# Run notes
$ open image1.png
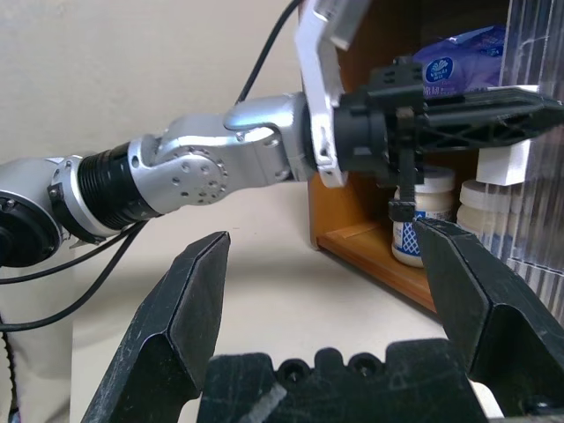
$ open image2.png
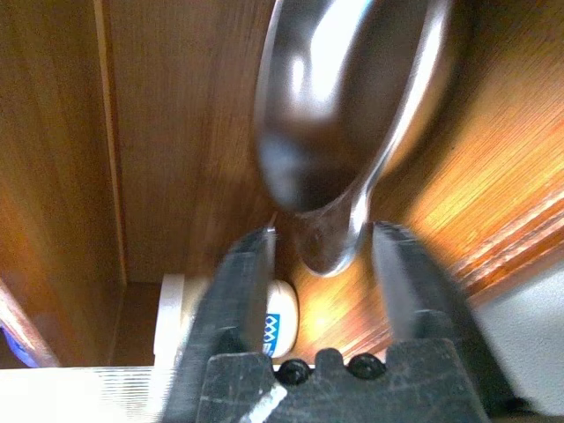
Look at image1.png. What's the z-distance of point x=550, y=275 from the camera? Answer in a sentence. Its depth is about 21.4 cm.
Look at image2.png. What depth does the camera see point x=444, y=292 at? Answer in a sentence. That's 8.5 cm.
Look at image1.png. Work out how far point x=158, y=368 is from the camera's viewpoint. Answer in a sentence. It's 6.7 cm away.
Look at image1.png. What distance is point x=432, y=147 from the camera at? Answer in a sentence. Point x=432, y=147 sits about 19.4 cm away.
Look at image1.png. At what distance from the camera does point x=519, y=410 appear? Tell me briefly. Around 6.4 cm.
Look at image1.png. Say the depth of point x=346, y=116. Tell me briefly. 19.6 cm, roughly.
